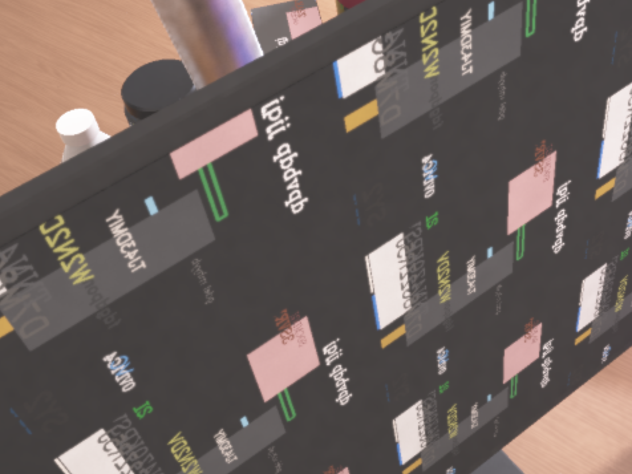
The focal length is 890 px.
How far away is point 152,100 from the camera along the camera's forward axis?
759mm

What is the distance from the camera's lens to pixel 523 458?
0.654 meters

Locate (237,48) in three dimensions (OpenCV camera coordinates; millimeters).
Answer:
(-53, -128, 602)

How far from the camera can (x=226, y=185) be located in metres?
0.271

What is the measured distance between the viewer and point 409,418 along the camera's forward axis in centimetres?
44.6

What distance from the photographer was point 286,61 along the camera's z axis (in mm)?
256

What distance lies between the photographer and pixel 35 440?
29.0 cm

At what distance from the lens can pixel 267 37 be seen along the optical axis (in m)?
0.763

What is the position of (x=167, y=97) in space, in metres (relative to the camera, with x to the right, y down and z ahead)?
(-0.125, -0.118, 0.758)

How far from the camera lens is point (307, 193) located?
0.968ft

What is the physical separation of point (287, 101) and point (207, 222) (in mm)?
45

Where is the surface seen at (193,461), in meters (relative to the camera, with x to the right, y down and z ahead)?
(-0.048, 0.088, 0.352)

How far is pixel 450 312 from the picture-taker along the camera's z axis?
0.405 m
